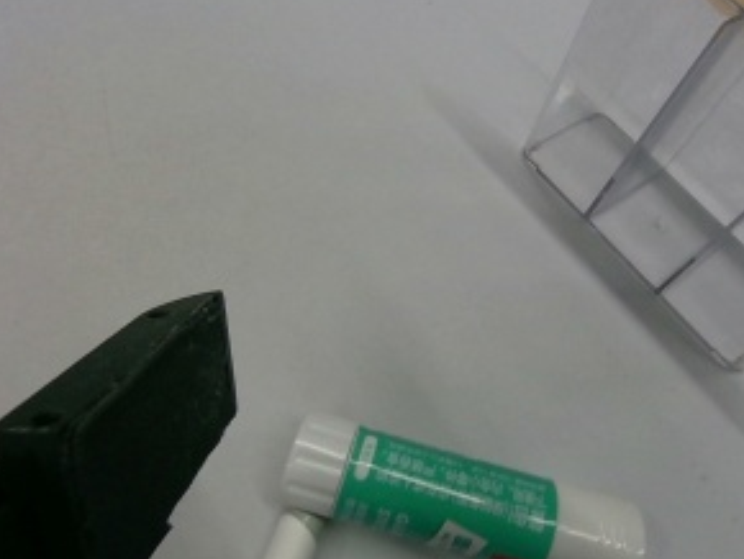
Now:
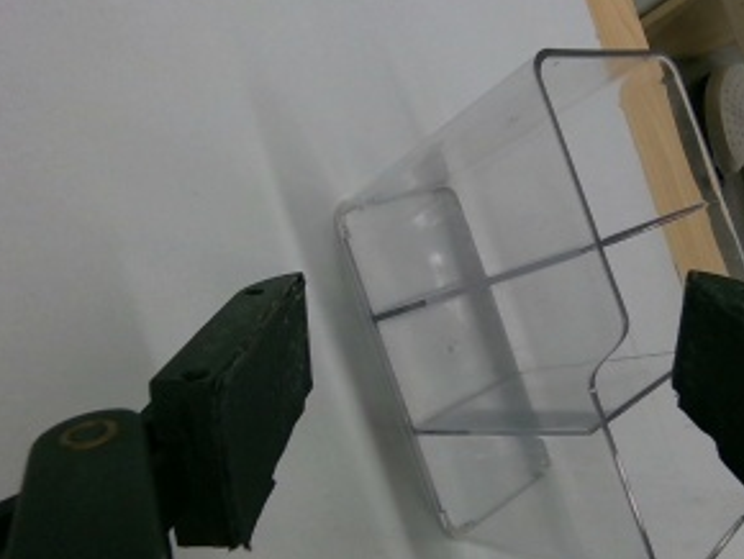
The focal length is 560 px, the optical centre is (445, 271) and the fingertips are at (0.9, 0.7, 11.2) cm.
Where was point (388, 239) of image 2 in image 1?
[569, 161]
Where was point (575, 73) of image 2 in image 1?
out of view
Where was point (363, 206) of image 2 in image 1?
[540, 145]
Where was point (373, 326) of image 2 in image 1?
[586, 227]
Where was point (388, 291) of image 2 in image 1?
[583, 194]
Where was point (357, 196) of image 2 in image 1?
[531, 138]
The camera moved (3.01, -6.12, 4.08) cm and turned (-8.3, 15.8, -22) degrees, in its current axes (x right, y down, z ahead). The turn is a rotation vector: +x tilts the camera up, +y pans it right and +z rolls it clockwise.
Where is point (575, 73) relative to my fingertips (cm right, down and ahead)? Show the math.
Match in image 1: out of view, so can't triangulate
Depth: about 14.4 cm
Right of the camera = (x - centre x) * depth / focal length = (575 - 445) * 14.4 / 560 = 3.3 cm
Down from the camera = (y - centre y) * depth / focal length = (73 - 271) * 14.4 / 560 = -5.1 cm
From the fingertips = (right, down, depth) - fingertips = (3.3, -5.1, 14.4) - (0.9, 0.7, 11.2) = (2.4, -5.8, 3.2) cm
Between the fingers? no
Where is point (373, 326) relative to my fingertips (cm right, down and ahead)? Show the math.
Match in image 1: (586, 227)
Lens distortion: small
Without the rotation = (586, 227) rotated by (8.3, -15.8, 22) degrees = (455, 175)
Disparity in y = 175 - 326 = -151 px
Pixels from centre = 175 - 271 = -96 px
Depth = (focal length * move down - pixels from centre * move ahead) / disparity = (560 * (-6.12) - (-96) * 4.08) / (-151) = (-3427.2 - (-391.68)) / (-151) = -3035.52 / (-151) = 20.1 cm
Right of the camera = (x - centre x) * depth / focal length = (373 - 445) * 20.1 / 560 = -2.6 cm
Down from the camera = (y - centre y) * depth / focal length = (326 - 271) * 20.1 / 560 = 2.0 cm
From the fingertips = (right, down, depth) - fingertips = (-2.6, 2.0, 20.1) - (0.9, 0.7, 11.2) = (-3.5, 1.3, 8.9) cm
Between the fingers? no
